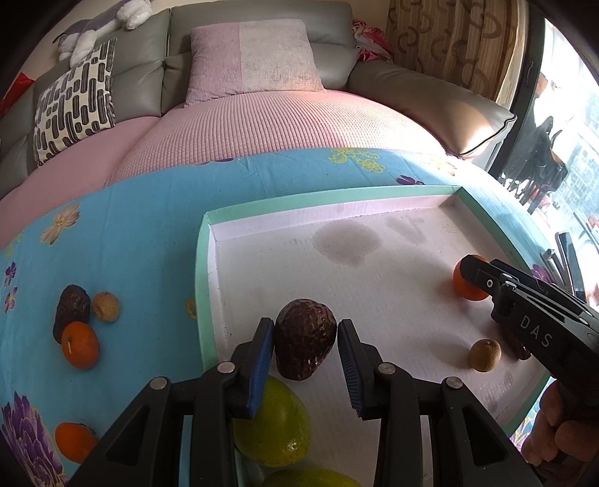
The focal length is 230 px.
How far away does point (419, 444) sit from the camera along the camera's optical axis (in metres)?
0.040

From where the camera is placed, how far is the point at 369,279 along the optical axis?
16.9cm

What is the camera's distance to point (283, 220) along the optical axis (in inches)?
7.45

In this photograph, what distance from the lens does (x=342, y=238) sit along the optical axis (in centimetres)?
19.3

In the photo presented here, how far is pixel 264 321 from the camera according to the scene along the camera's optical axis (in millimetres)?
112

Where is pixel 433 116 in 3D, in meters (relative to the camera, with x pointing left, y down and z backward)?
(-0.341, -0.389, -0.440)

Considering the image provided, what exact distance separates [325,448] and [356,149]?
0.354 meters

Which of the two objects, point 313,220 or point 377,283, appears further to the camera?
point 313,220

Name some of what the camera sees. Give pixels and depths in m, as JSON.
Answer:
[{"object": "blue floral cloth", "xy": [142, 232], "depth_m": 0.182}, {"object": "dark avocado", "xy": [305, 339], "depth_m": 0.104}, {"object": "shallow tray", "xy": [204, 262], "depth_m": 0.139}, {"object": "green fruit", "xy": [277, 423], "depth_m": 0.081}]

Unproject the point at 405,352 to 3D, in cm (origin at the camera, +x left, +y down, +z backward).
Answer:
(-6.9, 5.9, -13.6)

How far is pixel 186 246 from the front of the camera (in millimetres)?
178

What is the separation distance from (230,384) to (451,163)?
1.558 feet

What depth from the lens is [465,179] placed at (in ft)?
1.010

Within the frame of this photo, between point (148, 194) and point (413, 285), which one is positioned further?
point (148, 194)

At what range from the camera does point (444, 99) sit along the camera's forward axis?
40.8 centimetres

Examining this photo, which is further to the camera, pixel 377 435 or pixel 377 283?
pixel 377 283

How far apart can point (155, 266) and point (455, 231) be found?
0.303 m

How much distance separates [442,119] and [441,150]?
10.0cm
